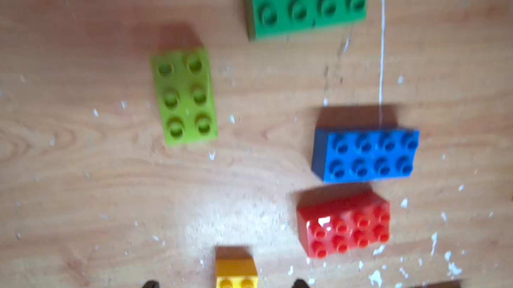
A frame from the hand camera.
The yellow brick located at (236, 271) and the blue brick located at (354, 156) differ in depth, and the closer of them is the blue brick.
To fit around the lime-green studded plastic brick located at (182, 78), the fingers should spread 3 centimeters.
The blue brick located at (354, 156) measures 3 centimeters across.
The direct distance between the yellow brick located at (236, 271) and the blue brick located at (354, 156) works out to 12 centimeters.
The estimated length of the blue brick located at (354, 156) is 7 centimeters.
